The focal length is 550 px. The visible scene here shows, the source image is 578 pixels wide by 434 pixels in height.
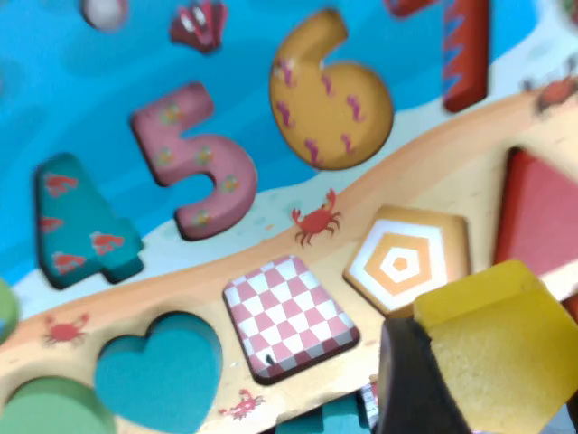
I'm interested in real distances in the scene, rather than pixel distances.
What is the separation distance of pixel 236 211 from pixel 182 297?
0.03 m

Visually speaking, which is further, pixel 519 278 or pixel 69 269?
pixel 69 269

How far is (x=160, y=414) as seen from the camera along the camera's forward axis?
0.16m

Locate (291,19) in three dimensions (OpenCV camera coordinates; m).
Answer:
(0.000, -0.051, 0.139)

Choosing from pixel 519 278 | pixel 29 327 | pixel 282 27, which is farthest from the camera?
pixel 29 327

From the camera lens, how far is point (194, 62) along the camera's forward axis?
0.462 ft

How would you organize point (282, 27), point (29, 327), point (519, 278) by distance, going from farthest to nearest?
point (29, 327), point (282, 27), point (519, 278)

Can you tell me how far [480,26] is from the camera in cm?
13.8

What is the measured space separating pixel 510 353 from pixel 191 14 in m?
0.11

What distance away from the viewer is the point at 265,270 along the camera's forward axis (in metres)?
0.15

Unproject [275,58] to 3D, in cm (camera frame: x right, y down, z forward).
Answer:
(-0.4, -4.2, 14.1)

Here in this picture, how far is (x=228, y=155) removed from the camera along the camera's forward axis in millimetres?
147

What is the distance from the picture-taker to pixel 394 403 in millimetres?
82

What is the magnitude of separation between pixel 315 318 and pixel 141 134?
7.2 centimetres

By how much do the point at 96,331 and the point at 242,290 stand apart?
1.73 inches

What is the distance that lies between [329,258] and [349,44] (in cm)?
5.7

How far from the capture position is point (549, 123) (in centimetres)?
14.3

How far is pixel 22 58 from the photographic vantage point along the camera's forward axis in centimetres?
14.1

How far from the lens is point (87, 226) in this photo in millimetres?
153

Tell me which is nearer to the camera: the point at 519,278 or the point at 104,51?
the point at 519,278

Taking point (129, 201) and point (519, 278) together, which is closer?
point (519, 278)

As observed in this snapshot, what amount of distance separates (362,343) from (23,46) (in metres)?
0.12

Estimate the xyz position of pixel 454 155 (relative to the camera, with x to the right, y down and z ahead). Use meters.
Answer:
(0.043, -0.017, 0.145)
